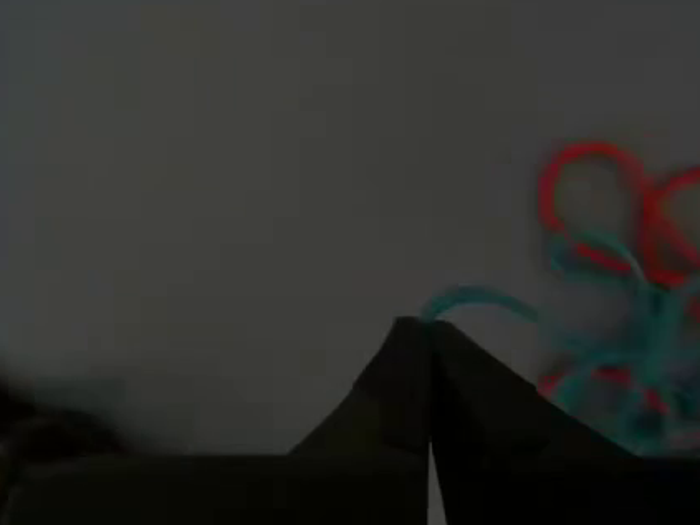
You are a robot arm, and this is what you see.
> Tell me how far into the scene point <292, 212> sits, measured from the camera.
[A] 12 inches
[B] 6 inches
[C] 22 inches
B
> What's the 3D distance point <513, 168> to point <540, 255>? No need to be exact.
1 inch
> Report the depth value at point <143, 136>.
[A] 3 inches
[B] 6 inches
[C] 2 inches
B
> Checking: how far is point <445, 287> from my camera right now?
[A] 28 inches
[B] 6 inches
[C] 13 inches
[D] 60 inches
B
